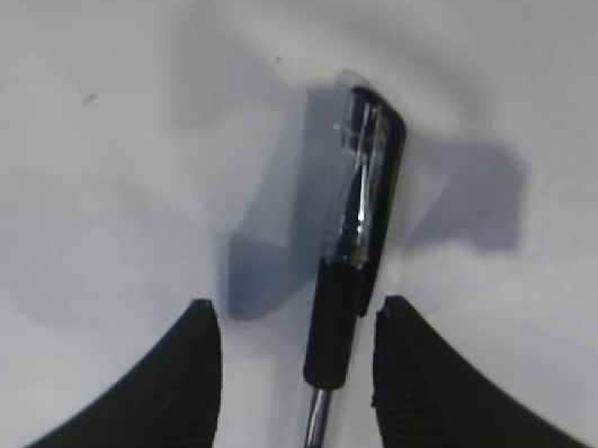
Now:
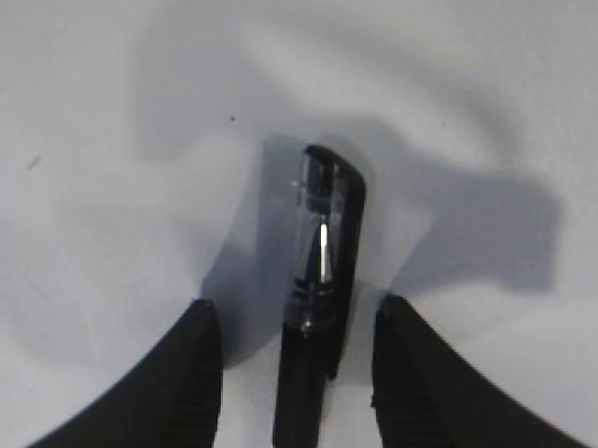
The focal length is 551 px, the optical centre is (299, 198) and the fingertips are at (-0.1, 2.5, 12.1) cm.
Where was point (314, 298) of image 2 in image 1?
[352, 234]
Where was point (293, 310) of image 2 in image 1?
[331, 246]
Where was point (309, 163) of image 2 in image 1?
[354, 102]
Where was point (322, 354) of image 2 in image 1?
[355, 289]
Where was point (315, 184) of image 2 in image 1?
[360, 122]
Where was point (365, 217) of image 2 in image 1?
[403, 160]
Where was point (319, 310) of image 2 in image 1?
[356, 246]
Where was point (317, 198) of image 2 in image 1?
[361, 136]
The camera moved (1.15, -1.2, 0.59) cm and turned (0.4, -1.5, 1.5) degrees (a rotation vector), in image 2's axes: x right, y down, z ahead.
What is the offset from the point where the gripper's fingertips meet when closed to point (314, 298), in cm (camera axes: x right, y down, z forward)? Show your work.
Match in image 1: (352, 234)
Lens distortion: small
With the camera's turn undone = (352, 234) rotated by (-0.4, 1.5, -1.5) degrees = (368, 236)
Disparity in y = 236 - 298 = -62 px
Pixels from centre = 236 - 198 = 38 px
Depth = (focal length * move down - pixels from centre * move ahead) / disparity = (551 * (-1.2) - 38 * 0.59) / (-62) = (-661.2 - 22.42) / (-62) = -683.62 / (-62) = 11.0 cm
Right of the camera = (x - centre x) * depth / focal length = (314 - 299) * 11.0 / 551 = 0.3 cm
Down from the camera = (y - centre y) * depth / focal length = (298 - 198) * 11.0 / 551 = 2.0 cm
From the fingertips = (right, down, depth) - fingertips = (0.3, 2.0, 11.0) - (-0.1, 2.5, 12.1) = (0.4, -0.5, -1.1) cm
If I closed now, would that point be between the fingertips? yes
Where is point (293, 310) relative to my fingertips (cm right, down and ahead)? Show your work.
Match in image 1: (331, 246)
Lens distortion: small
With the camera's turn undone = (331, 246) rotated by (-0.4, 1.5, -1.5) degrees = (347, 249)
Disparity in y = 249 - 310 = -61 px
Pixels from centre = 249 - 198 = 51 px
Depth = (focal length * move down - pixels from centre * move ahead) / disparity = (551 * (-1.2) - 51 * 0.59) / (-61) = (-661.2 - 30.09) / (-61) = -691.29 / (-61) = 11.3 cm
Right of the camera = (x - centre x) * depth / focal length = (293 - 299) * 11.3 / 551 = -0.1 cm
Down from the camera = (y - centre y) * depth / focal length = (310 - 198) * 11.3 / 551 = 2.3 cm
From the fingertips = (right, down, depth) - fingertips = (-0.1, 2.3, 11.3) - (-0.1, 2.5, 12.1) = (0.0, -0.2, -0.8) cm
If I closed now, would that point be between the fingertips? yes
